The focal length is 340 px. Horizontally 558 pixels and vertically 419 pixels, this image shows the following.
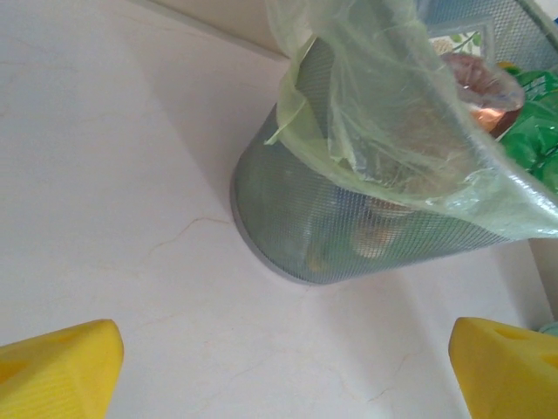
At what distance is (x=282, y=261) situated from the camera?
0.37m

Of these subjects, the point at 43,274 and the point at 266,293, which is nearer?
the point at 43,274

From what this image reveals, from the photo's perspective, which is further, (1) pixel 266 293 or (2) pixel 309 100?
(1) pixel 266 293

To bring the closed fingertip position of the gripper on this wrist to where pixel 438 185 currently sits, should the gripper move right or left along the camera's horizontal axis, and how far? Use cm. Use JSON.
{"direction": "right", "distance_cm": 8.2}

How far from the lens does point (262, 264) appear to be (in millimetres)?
400

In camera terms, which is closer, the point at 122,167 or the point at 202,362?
the point at 202,362

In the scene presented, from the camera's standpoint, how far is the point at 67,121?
14.01 inches

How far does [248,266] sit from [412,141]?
0.859 feet

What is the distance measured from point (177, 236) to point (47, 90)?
0.21 metres

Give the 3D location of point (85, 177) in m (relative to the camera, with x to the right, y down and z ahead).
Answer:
(-0.196, -0.032, 0.343)

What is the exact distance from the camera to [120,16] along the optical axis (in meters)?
0.44

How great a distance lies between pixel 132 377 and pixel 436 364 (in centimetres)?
39.1

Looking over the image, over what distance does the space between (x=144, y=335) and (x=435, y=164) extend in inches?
11.23

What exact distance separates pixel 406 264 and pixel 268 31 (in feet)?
1.37

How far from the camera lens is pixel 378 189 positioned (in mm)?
214

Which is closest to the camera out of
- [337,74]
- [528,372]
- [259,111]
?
[528,372]

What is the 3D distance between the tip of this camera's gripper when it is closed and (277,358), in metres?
0.30

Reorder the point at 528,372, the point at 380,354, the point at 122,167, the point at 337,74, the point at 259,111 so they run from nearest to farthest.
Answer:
the point at 528,372
the point at 337,74
the point at 122,167
the point at 380,354
the point at 259,111

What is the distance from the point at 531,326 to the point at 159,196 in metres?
0.66

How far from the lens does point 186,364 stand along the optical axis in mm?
322

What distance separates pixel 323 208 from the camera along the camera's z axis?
277 mm

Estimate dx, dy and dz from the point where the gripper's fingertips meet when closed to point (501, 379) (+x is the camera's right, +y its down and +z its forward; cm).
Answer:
(4.6, 0.2, -2.0)

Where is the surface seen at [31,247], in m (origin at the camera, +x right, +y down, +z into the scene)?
(-0.219, 0.034, 0.300)

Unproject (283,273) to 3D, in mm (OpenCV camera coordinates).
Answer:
(5, 75, 398)

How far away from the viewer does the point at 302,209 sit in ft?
0.97

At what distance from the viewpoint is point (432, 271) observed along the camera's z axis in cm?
53.7

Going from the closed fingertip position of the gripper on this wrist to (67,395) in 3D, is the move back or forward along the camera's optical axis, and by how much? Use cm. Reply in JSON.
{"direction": "back", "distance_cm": 2.0}
